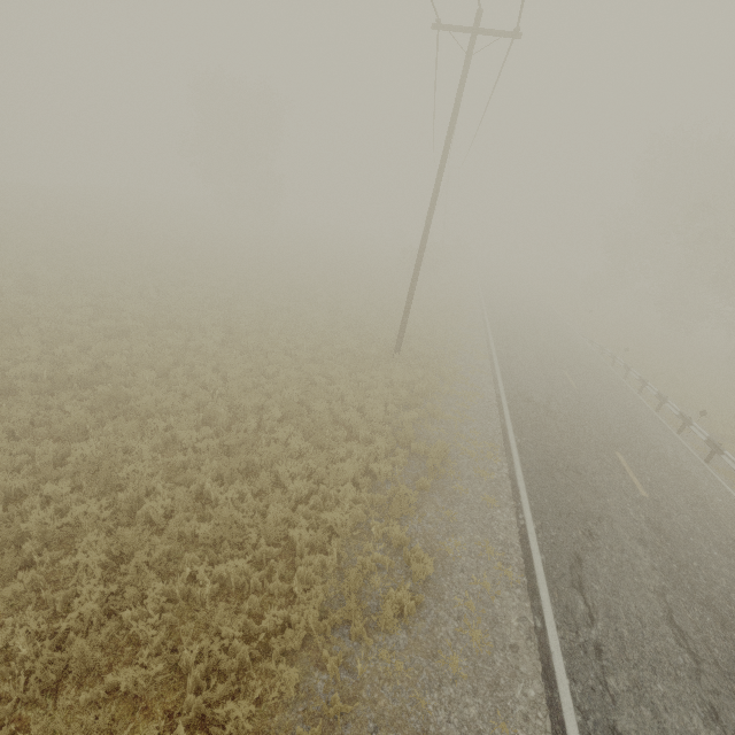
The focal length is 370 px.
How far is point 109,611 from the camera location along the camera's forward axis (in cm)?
569

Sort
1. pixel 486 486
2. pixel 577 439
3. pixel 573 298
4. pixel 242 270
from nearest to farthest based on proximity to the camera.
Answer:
pixel 486 486
pixel 577 439
pixel 242 270
pixel 573 298

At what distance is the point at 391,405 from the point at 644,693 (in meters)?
8.43

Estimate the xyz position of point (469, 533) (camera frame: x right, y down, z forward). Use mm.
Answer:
(2305, 3764, 8336)

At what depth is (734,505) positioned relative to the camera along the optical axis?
11234 mm

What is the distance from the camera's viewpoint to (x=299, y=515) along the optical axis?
305 inches

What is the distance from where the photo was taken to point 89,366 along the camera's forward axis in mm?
10570

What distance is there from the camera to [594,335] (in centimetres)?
2886

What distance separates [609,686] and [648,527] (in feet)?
16.2

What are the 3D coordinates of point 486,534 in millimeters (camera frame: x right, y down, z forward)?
(2719, 3822, 8406)

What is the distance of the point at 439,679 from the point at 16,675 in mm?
5596

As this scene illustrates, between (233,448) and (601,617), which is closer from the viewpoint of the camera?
(601,617)

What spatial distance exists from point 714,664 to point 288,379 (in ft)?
37.5

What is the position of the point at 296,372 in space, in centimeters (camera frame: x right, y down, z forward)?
(-252, 18, 1312)

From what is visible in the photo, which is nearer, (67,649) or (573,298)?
(67,649)

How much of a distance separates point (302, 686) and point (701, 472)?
14477 mm

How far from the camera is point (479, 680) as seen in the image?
5.71 metres

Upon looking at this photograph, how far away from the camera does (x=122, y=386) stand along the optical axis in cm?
1051

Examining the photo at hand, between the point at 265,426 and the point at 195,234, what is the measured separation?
86.4 feet

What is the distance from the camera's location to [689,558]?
28.3ft

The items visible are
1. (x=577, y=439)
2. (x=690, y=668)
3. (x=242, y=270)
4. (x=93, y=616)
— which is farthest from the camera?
(x=242, y=270)

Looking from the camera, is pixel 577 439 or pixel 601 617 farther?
pixel 577 439
